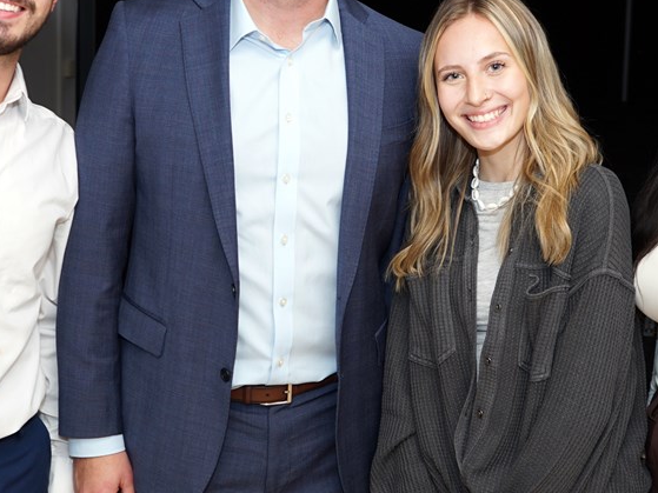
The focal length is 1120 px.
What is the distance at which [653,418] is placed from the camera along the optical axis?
1.86 metres

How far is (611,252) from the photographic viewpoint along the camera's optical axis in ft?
5.68

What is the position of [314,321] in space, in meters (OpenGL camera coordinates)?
(-0.02, -0.13, -1.95)

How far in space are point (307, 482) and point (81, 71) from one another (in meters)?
4.71

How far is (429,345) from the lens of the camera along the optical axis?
1834 millimetres

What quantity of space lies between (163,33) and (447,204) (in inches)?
22.1

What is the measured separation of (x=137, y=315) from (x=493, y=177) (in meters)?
0.65

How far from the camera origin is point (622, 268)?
1.73 meters

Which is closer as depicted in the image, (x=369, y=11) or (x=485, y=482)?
(x=485, y=482)

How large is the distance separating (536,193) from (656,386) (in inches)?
16.3

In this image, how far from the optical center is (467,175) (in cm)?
191

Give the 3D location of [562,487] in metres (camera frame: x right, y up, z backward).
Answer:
(0.36, -0.37, -1.71)

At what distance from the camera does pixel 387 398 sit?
6.26 feet

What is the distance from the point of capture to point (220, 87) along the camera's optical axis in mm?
1876

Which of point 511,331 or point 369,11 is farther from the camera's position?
point 369,11

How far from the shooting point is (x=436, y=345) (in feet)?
5.95

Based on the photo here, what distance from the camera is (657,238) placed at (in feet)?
5.93

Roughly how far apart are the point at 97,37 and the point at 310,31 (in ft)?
14.7

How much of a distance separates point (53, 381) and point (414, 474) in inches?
25.8

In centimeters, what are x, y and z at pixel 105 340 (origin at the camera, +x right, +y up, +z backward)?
(-37, -16, -190)
